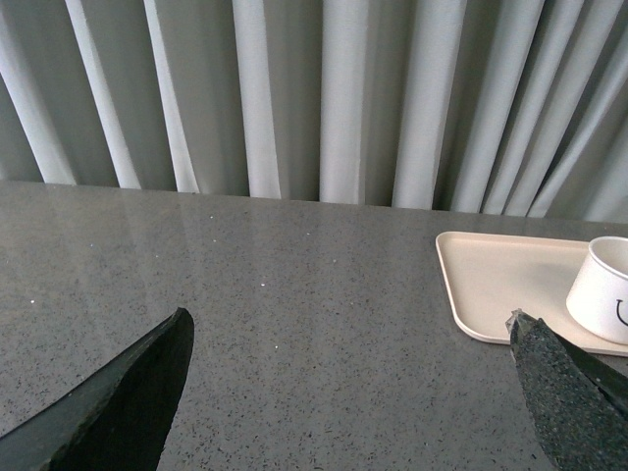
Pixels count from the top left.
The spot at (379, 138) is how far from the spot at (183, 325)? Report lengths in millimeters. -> 611
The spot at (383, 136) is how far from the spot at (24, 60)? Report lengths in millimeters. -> 596
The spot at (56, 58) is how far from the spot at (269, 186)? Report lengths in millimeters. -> 413
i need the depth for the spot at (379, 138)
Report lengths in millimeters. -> 656
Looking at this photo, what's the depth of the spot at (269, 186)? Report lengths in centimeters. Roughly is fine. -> 70
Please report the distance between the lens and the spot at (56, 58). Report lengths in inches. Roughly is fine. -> 26
